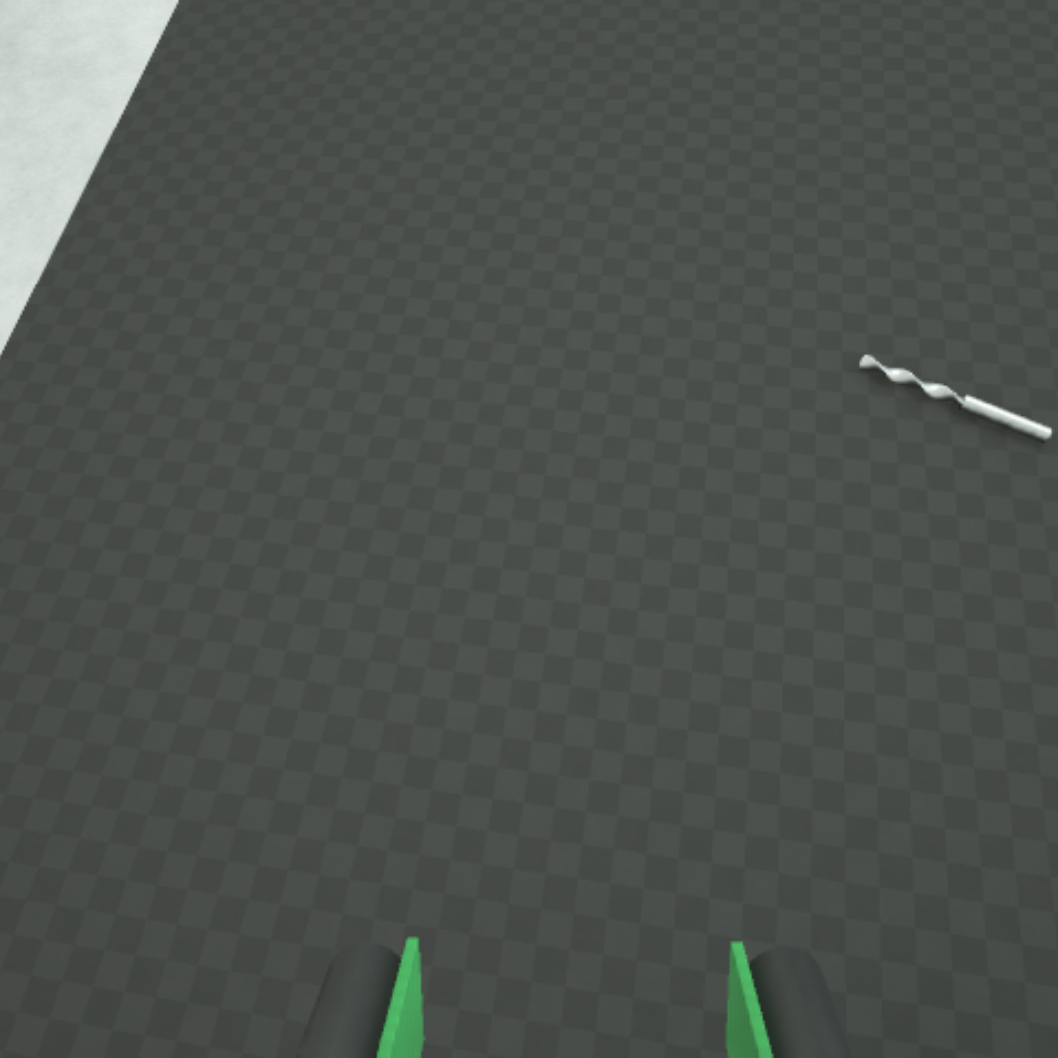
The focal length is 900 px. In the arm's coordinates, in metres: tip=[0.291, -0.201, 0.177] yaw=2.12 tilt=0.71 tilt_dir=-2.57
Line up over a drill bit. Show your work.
Drill bit: pixel (964, 402)
Going straight down, the gripper lands at: (583, 984)
Error right in the picture ~ 0.139 m
Error up in the picture ~ 0.191 m
Picture right, in the arm's axes = (cos(yaw), sin(yaw)) = (cos(2.12), sin(2.12)) = (-0.522, 0.853)
Picture up, in the arm's axes = (-sin(yaw), cos(yaw)) = (-0.853, -0.522)
Move = error right * picture right + error up * picture up = 0.139 * (-0.522, 0.853) + 0.191 * (-0.853, -0.522) = (-0.235, 0.019) m
Target = tip + move = (0.291, -0.201) + (-0.235, 0.019) = (0.056, -0.182) m
Length of the move = sqrt((-0.235)**2 + 0.019**2) = 0.236 m
Already lined up (within 0.02 m)? 0.236 >= 0.02, so no
